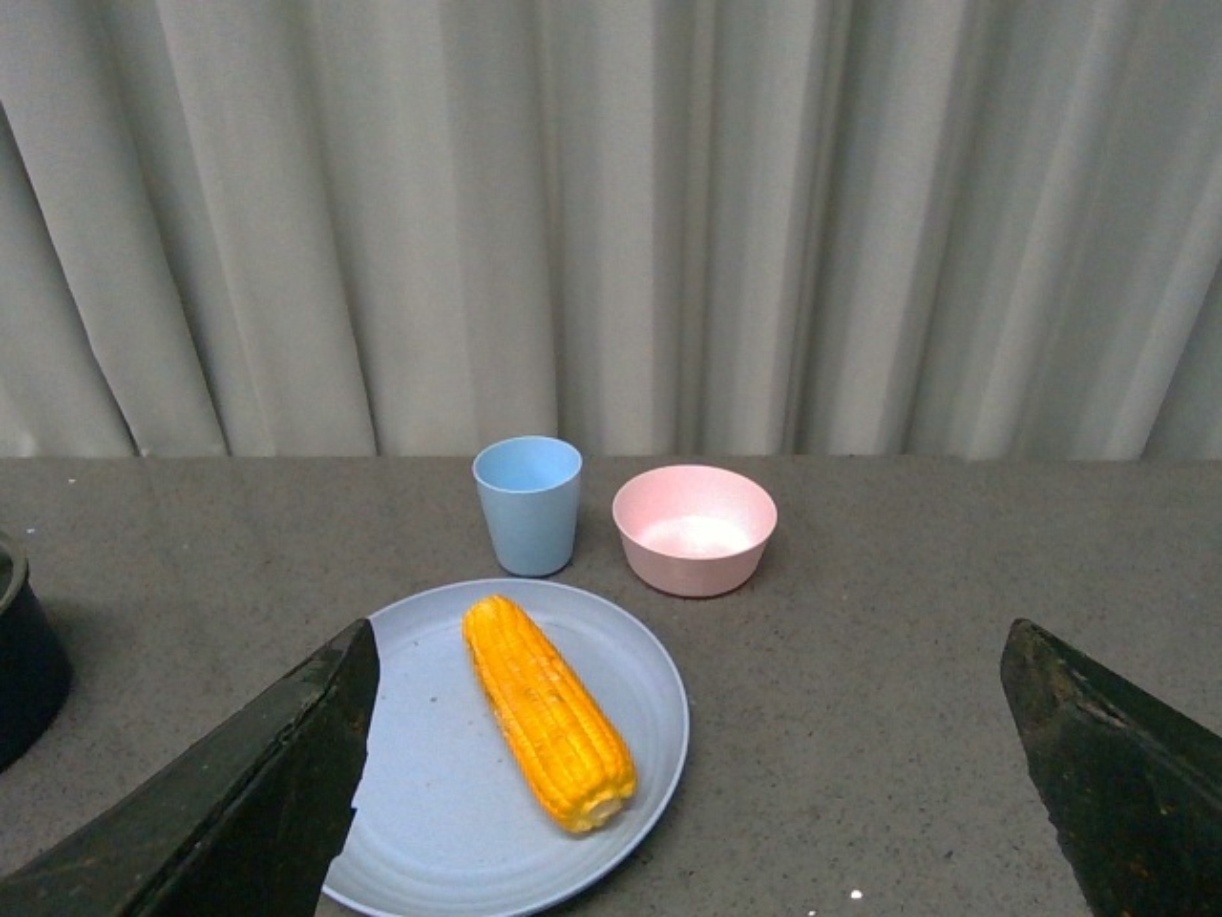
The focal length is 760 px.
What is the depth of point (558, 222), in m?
0.64
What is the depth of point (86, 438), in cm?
71.7
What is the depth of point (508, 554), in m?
0.55
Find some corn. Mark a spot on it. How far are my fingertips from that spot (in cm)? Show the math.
Where the fingertips would meet: pixel (671, 638), depth ~ 10.0 cm
Corn: pixel (575, 759), depth ~ 36.5 cm
Ahead = object depth - fingertip depth = 36.5 - 10.0 = 26.5 cm
Right of the fingertips ~ -2.5 cm
Down from the fingertips ~ 11.8 cm
Total distance = sqrt(ahead**2 + right**2 + down**2) = sqrt(26.5**2 + (-2.5)**2 + 11.8**2) = 29.1 cm
